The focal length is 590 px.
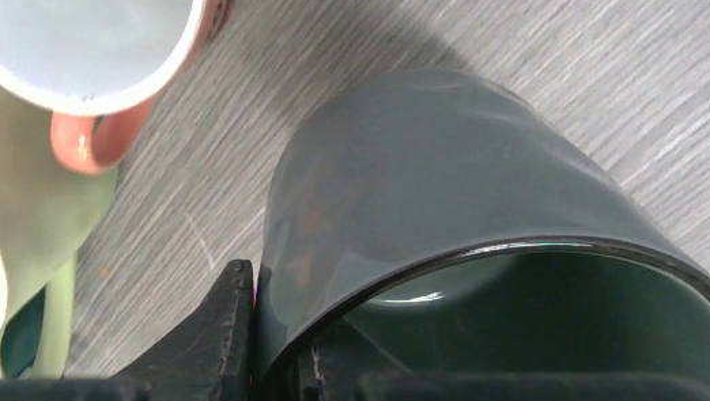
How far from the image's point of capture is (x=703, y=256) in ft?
0.762

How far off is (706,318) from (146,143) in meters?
0.195

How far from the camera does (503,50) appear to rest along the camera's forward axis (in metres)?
0.206

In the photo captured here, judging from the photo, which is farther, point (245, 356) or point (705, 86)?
point (705, 86)

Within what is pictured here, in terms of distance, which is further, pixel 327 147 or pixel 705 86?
pixel 705 86

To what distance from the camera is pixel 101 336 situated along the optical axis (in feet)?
0.913

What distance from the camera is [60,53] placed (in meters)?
0.142

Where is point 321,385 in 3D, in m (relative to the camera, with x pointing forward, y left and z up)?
(0.077, 0.005, -0.024)

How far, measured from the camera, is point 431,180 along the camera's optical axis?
10.5 centimetres

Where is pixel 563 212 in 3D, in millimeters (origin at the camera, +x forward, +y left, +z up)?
(97, -32, -2)

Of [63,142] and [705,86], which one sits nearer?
[63,142]

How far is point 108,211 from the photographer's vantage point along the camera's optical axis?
24.7 cm

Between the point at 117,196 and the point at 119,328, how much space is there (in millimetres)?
73

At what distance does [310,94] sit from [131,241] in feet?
0.350

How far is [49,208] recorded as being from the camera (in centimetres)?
17.7

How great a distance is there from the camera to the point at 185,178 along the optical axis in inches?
9.32

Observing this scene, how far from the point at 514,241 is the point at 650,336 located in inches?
2.33
